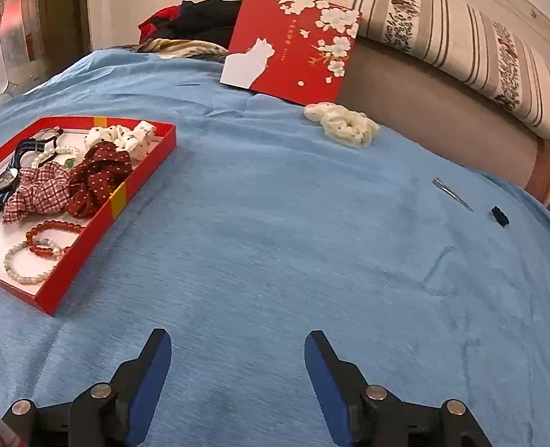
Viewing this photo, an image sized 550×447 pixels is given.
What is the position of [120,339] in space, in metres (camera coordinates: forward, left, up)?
(0.166, 0.106, -0.079)

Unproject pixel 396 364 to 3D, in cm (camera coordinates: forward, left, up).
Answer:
(19.6, -10.2, -10.8)

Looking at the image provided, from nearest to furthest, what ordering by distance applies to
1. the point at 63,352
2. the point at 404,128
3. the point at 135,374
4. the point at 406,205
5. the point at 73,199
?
the point at 135,374
the point at 63,352
the point at 73,199
the point at 406,205
the point at 404,128

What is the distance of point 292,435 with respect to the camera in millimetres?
146

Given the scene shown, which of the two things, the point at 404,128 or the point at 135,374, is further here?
the point at 404,128

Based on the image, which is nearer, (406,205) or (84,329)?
(84,329)

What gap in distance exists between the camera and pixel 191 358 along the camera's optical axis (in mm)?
170

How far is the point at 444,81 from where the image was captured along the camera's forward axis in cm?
49.4

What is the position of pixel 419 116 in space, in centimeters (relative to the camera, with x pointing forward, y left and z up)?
(54.6, -32.1, 24.2)

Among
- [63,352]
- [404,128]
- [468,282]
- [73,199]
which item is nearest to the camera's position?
[63,352]

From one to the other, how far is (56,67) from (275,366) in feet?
4.124

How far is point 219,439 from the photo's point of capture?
13.6cm

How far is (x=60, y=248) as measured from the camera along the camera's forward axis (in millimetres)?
195

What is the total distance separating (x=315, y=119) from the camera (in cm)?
45.7

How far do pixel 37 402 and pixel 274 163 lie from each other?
1.122ft

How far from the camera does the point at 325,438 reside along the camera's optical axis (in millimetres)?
147

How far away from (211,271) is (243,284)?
2.9cm

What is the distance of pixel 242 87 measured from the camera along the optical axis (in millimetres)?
538

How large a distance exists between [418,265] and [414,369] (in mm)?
121

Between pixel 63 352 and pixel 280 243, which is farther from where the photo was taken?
pixel 280 243

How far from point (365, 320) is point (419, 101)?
0.527m

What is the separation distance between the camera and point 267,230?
27.1 centimetres

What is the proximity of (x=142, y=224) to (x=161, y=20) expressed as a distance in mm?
858
